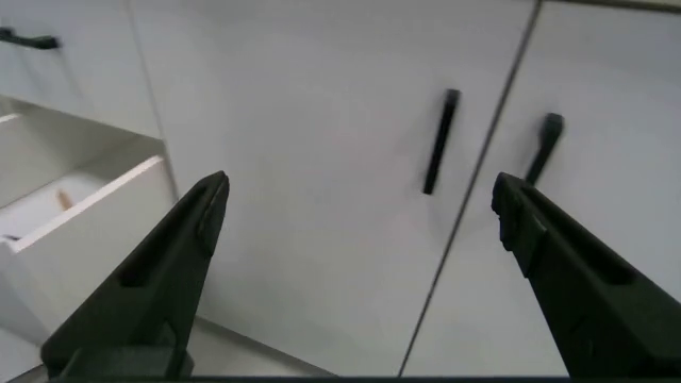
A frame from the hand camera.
The distance separating the point at (x=513, y=27) and the cabinet doors at pixel (x=318, y=127) is roughly 19.7 centimeters.
The distance from the point at (x=322, y=206) to the point at (x=663, y=163) is 32.5 centimeters.
Relative to the camera, the point at (x=192, y=52) sits at a depth of 37.0 centimeters.
The camera sees the point at (x=288, y=150) at a depth of 40.1 centimeters.
Comparing the point at (x=80, y=177) with the cabinet doors at pixel (x=318, y=127), the object at greater depth is the point at (x=80, y=177).
Between the point at (x=192, y=52) and the point at (x=661, y=250), the distance is 49.9 centimeters.
The direct distance between the point at (x=288, y=150) and the point at (x=80, y=177) works out to 53.3 centimeters.
Measured from the camera, the point at (x=322, y=206) is 43.4 centimeters away.
